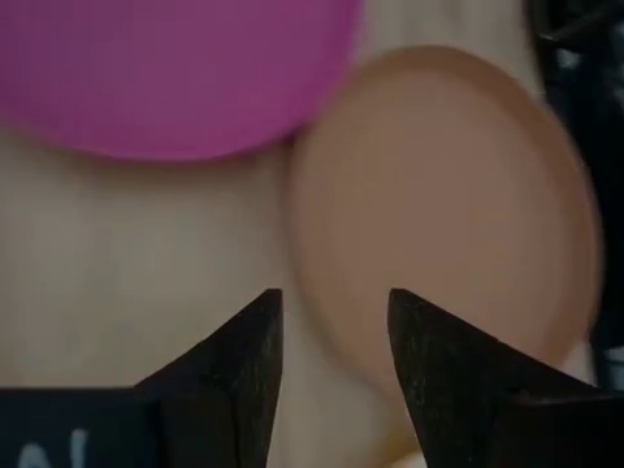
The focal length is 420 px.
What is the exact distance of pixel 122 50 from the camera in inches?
6.95

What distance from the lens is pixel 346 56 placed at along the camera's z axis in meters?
0.215

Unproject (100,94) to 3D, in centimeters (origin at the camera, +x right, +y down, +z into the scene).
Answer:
(-8.6, -5.7, 16.9)

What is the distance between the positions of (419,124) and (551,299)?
0.136m

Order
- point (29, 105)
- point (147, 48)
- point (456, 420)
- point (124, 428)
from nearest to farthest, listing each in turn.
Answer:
point (124, 428) < point (456, 420) < point (29, 105) < point (147, 48)

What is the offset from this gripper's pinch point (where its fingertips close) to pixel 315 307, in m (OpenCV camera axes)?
(-0.006, 0.015, 0.092)

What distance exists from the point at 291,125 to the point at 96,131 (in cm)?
8.3

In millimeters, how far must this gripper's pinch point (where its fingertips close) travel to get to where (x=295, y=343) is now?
92

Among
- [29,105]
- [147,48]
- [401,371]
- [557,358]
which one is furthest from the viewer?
[557,358]

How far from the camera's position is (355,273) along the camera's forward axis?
0.699 feet

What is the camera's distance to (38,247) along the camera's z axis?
0.158m

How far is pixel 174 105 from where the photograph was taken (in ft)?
0.585

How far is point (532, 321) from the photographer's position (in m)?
0.253

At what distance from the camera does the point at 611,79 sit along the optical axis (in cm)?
27.9

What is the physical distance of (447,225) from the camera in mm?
241

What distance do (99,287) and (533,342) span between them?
23.6 cm

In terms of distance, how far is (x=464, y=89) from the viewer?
25.4 cm

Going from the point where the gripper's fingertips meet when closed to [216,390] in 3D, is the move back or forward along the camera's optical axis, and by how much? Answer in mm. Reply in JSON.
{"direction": "back", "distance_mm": 52}

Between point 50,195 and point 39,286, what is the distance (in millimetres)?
36

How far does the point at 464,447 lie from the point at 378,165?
176 mm

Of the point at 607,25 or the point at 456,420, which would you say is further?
the point at 607,25

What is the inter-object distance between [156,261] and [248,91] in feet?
0.284

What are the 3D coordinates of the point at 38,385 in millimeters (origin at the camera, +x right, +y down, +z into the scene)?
(-101, 56, 152)

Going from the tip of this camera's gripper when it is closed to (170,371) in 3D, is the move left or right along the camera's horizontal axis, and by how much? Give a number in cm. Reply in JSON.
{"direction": "left", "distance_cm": 2.9}

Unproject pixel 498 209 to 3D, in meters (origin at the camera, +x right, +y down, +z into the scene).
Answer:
(0.113, -0.015, 0.256)

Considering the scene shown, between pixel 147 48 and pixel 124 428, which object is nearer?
pixel 124 428

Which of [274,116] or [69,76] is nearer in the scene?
[69,76]
